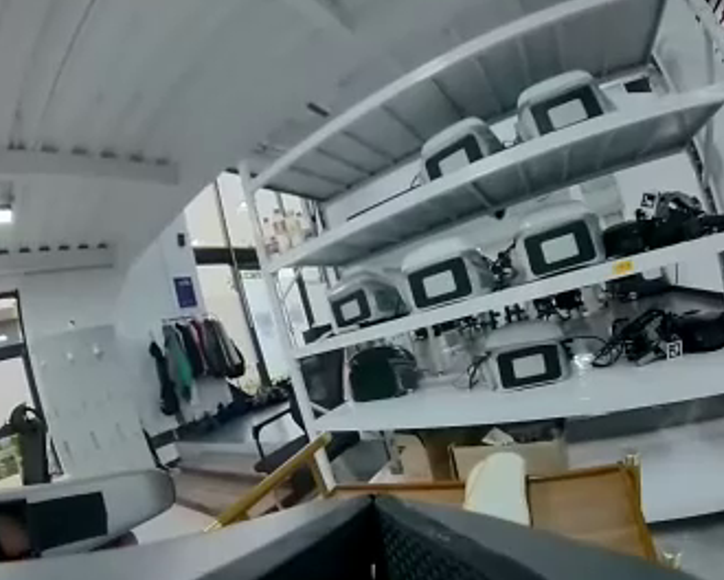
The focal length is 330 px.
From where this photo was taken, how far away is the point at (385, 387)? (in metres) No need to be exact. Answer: 1.57m or so.
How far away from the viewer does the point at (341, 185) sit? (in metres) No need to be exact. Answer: Looks like 1.94m.
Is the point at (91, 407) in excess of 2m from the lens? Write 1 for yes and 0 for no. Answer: 1
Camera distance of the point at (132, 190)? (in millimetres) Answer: Somewhere near 2831mm.
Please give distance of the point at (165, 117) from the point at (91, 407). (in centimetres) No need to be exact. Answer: Around 287cm.
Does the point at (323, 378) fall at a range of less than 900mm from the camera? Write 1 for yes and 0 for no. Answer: 0
